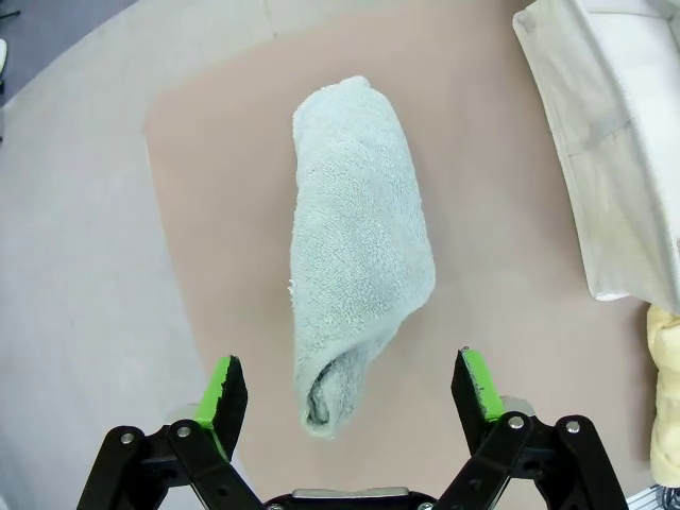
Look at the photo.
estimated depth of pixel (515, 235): 31 cm
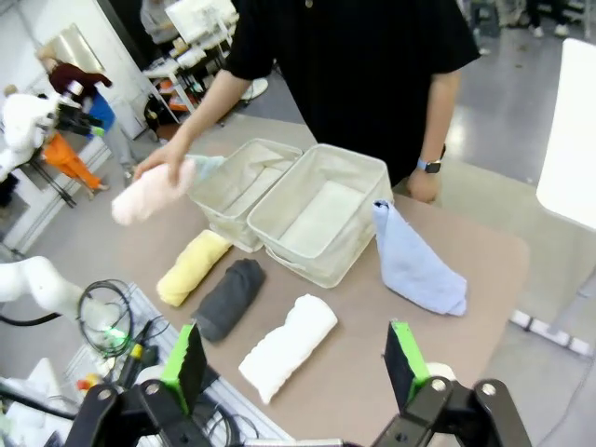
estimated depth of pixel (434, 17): 53 cm
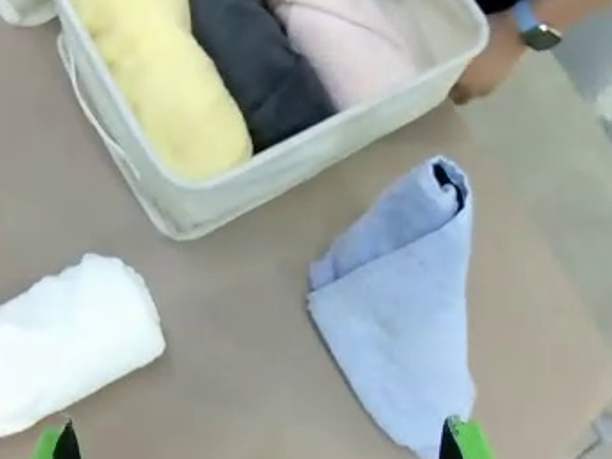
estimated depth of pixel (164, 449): 48 cm
